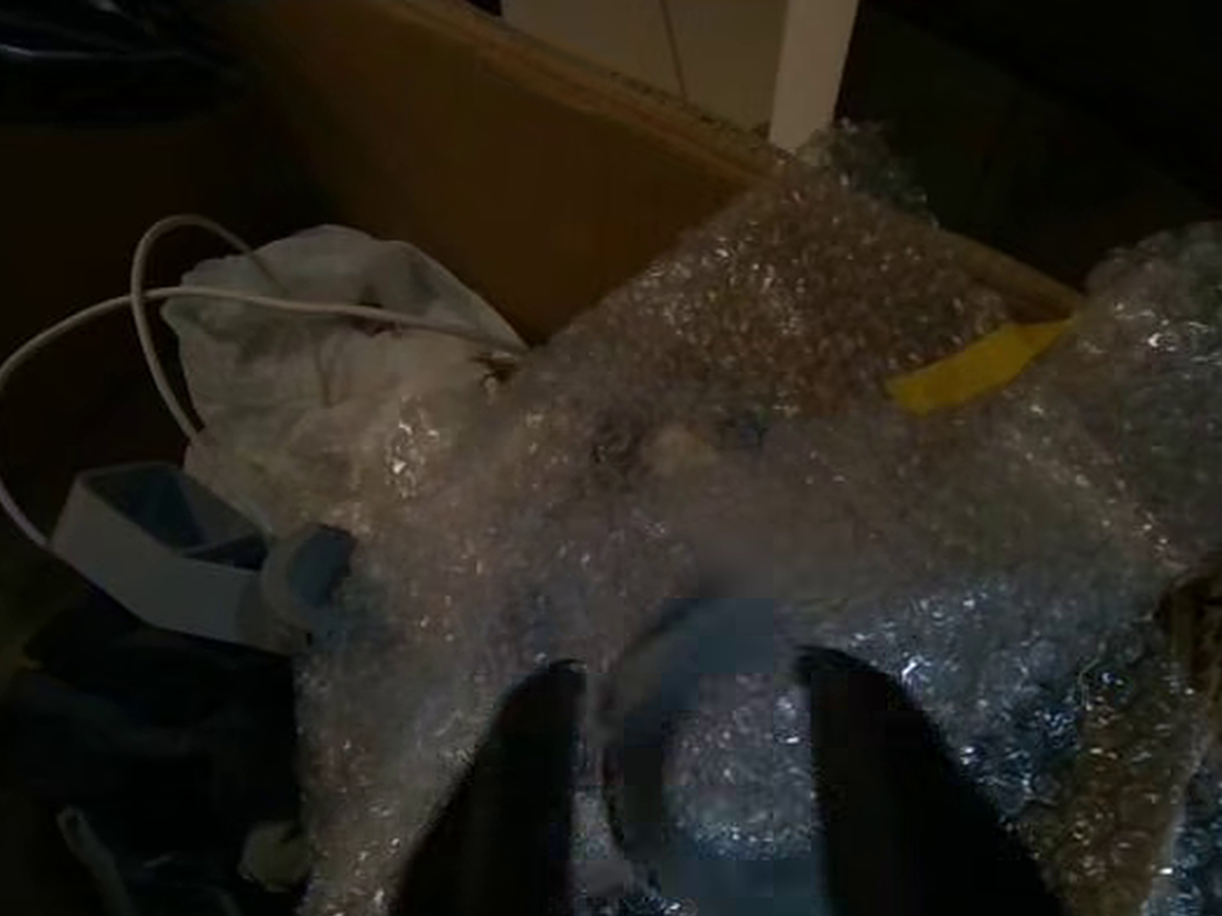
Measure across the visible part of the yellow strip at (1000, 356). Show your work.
True span ≈ 4.4 cm
Endpoints: (901, 405), (1071, 322)
Span in pixels = √((1071 - 901)² + (405 - 322)²) = 189 px
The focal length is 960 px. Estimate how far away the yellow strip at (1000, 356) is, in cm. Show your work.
Depth = focal length · true span / span in pixels = 960 · 4.4 / 189 = 22.3 cm
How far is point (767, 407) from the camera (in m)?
0.245
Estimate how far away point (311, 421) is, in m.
0.355
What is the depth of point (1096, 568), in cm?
19.7
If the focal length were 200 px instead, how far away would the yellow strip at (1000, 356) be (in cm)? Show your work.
Depth = focal length · true span / span in pixels = 200 · 4.4 / 189 = 4.7 cm
